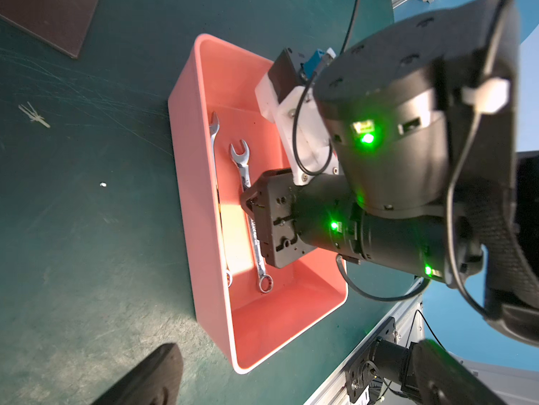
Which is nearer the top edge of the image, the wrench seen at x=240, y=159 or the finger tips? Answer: the wrench seen at x=240, y=159
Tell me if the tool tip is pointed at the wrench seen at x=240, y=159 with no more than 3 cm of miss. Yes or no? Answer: no
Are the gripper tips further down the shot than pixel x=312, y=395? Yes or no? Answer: no
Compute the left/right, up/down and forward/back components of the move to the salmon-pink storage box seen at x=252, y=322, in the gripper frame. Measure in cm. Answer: left by 4.9 cm / down by 12.8 cm / forward by 10.3 cm
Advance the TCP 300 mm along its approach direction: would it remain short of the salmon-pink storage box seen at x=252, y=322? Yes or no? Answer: no
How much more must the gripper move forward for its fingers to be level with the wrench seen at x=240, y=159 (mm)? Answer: 194 mm
